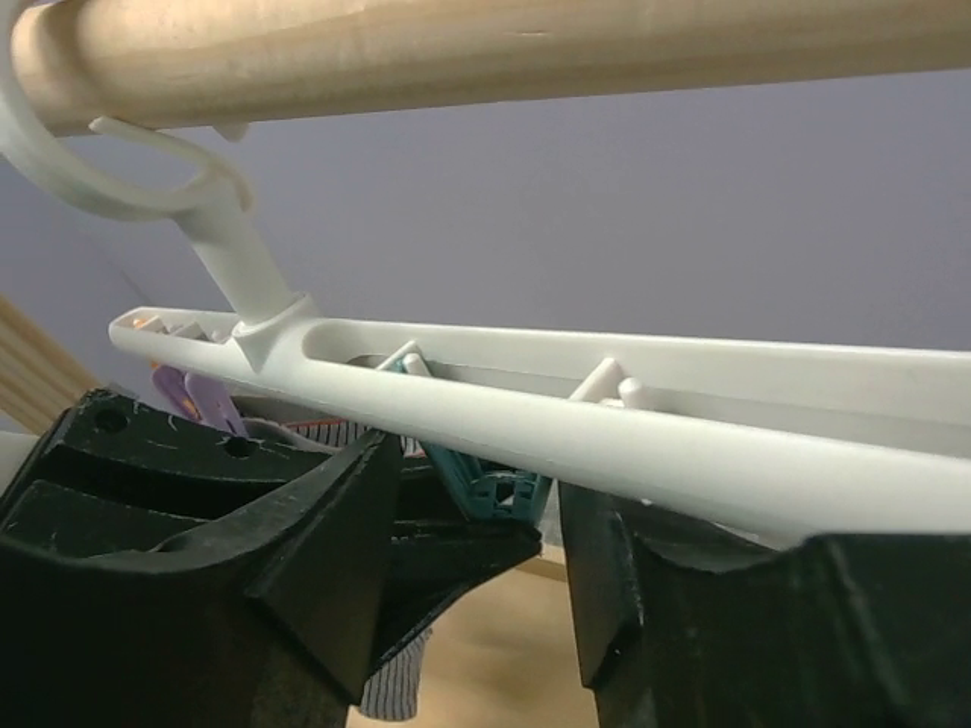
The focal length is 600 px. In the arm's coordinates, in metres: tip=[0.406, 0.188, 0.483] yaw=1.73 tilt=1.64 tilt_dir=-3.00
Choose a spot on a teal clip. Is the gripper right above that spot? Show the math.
Teal clip: at (487, 493)
Spot straight below the gripper: (475, 434)
Gap right in the picture ≈ -0.002 m
Gap up in the picture ≈ -0.007 m
Picture right, in the arm's axes = (cos(yaw), sin(yaw)) = (cos(1.73), sin(1.73)) = (-0.159, 0.987)
Picture up, in the arm's axes = (-sin(yaw), cos(yaw)) = (-0.987, -0.159)
Move = gap right · picture right + gap up · picture up = -0.002 · (-0.159, 0.987) + (-0.007) · (-0.987, -0.159) = (0.007, -0.001) m
New position = tip + move = (0.406, 0.188) + (0.007, -0.001) = (0.413, 0.187) m
Length of the move = √(0.007² + (-0.001)²) = 0.007 m
Lined up (within 0.02 m)? 0.007 < 0.02, so yes
